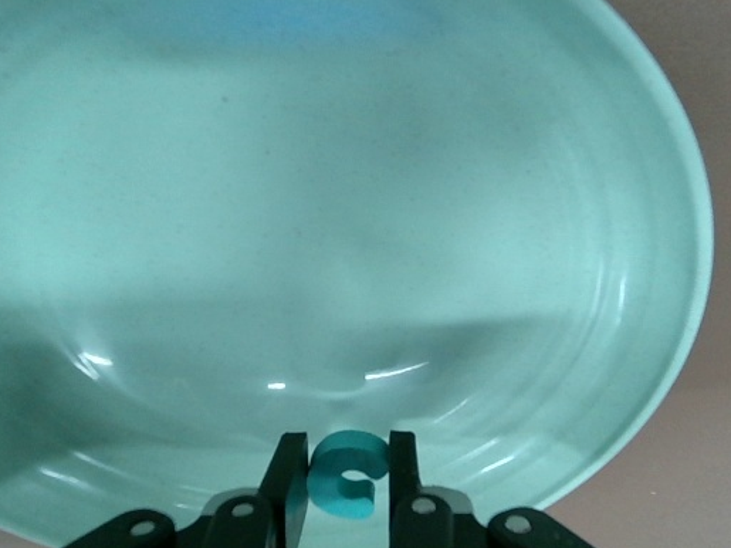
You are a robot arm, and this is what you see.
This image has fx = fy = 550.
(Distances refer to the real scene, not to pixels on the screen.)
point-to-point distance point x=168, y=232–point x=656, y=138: 10.5 cm
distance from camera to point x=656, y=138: 10.1 cm
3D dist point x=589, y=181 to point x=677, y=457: 14.4 cm
